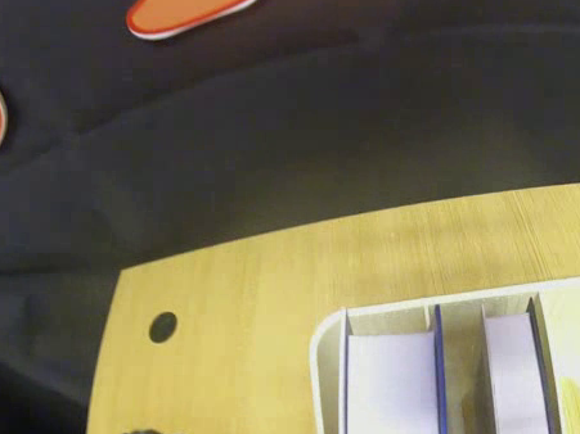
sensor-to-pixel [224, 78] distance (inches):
14.6
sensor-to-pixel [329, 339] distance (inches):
10.8
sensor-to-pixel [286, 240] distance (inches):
24.1
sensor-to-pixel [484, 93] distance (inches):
14.2
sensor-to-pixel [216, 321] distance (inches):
21.8
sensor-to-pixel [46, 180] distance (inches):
18.7
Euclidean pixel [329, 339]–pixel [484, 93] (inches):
11.9
